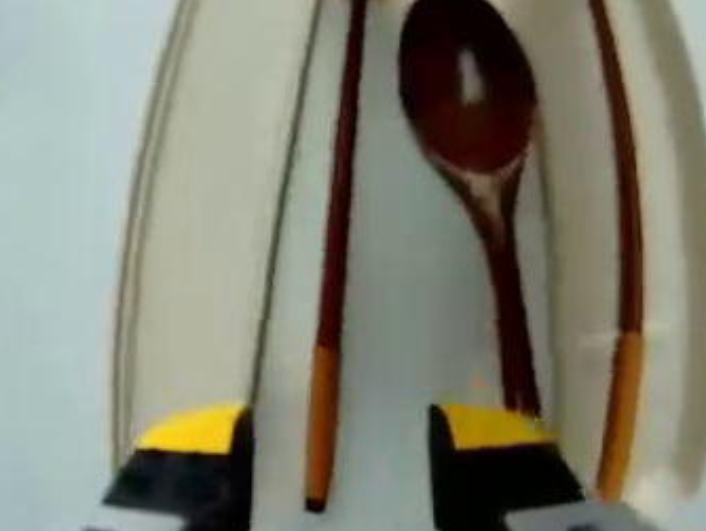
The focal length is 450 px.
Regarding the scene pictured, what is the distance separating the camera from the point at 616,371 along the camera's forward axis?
12.0 centimetres

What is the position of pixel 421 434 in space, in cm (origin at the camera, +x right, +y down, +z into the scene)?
(2.2, 5.4, 13.3)

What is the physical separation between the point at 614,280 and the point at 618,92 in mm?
61

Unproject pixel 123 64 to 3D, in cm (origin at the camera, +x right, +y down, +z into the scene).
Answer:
(-9.2, -7.8, 14.6)

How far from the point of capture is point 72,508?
16.1cm

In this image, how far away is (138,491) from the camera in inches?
2.78

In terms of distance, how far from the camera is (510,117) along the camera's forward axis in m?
0.11

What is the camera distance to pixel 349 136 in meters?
0.13

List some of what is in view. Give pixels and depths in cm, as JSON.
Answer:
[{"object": "white table", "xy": [15, 134], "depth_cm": 15.8}, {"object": "cream cutlery case", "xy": [210, 197], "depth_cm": 14.1}, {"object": "dark wooden spoon", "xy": [470, 102], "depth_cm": 11.4}]

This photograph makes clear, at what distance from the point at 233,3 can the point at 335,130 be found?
0.218ft

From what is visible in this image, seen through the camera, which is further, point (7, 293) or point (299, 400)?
point (7, 293)

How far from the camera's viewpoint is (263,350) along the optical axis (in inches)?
5.53

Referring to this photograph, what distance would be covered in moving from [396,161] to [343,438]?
0.295ft

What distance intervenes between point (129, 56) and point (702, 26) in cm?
22.8

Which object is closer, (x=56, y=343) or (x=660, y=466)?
(x=660, y=466)

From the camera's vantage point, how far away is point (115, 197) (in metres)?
0.15

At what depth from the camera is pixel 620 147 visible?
119 millimetres
